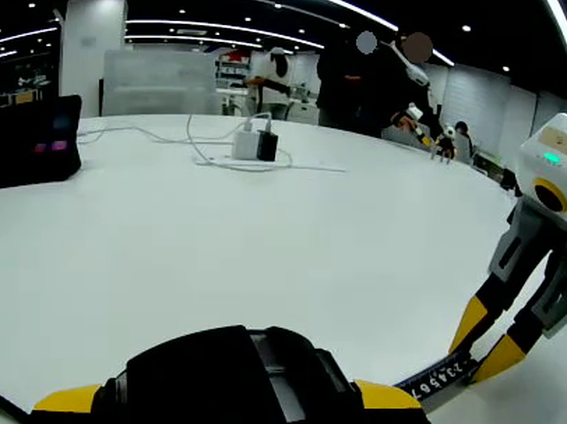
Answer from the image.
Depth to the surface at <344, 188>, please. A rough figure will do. 20 inches
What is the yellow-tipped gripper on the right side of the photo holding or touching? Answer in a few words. A thin dark strip
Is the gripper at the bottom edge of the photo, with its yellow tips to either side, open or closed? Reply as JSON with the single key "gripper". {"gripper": "open"}
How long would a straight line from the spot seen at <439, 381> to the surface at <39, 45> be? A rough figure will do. 227 inches
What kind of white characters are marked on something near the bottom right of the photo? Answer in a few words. Numbers (digits)
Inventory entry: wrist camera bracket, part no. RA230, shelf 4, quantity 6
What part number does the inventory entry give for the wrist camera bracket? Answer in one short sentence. The part number is RA230.
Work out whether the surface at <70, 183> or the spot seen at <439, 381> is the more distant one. the surface at <70, 183>
